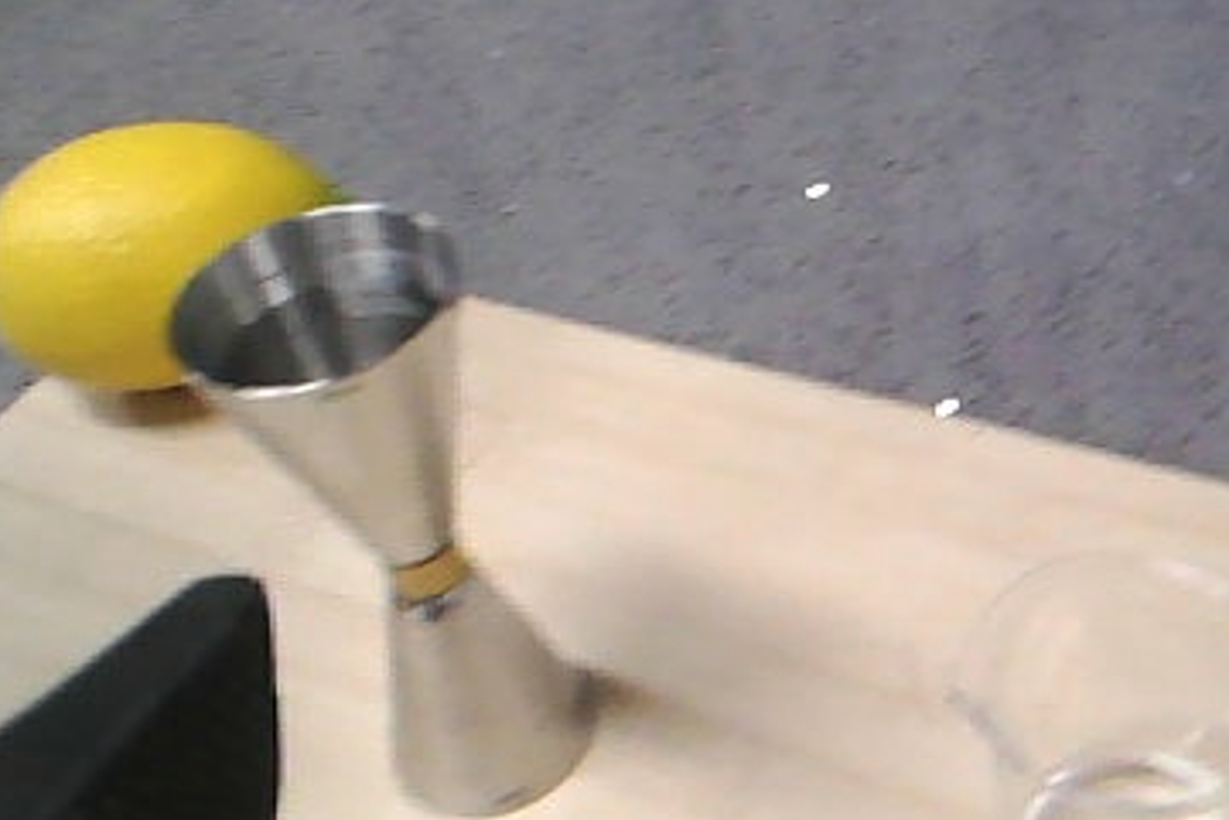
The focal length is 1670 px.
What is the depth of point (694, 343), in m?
0.45
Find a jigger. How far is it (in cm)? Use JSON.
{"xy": [315, 326], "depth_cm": 28.4}
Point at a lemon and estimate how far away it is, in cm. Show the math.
Pixel: (104, 223)
Opposite edges: (26, 357), (227, 125)
Size in pixels = √((227 - 26)² + (357 - 125)²) = 307 px
Actual size ≈ 7.2 cm
Distance = focal length · actual size / size in pixels = 1670 · 7.2 / 307 = 39.2 cm
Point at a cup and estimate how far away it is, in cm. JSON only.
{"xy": [1159, 814], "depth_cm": 26.3}
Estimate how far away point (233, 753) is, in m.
0.11
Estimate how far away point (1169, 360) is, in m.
0.43
